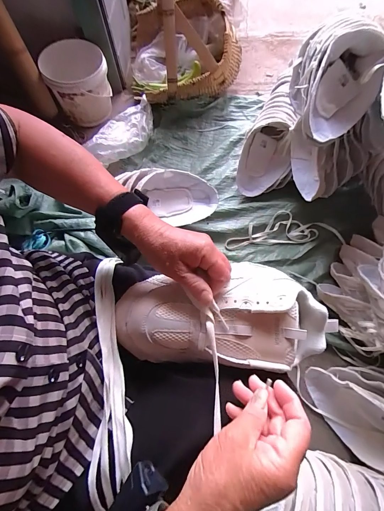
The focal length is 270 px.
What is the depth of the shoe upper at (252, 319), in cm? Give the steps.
Edge pixels: (115, 306), (337, 324)
True size ≈ 27.9 cm
Size in the image = √((337 − 115)² + (324 − 306)²) = 223 px
Distance = focal length × true size / size in the image = 270 × 27.9 / 223 = 33.8 cm
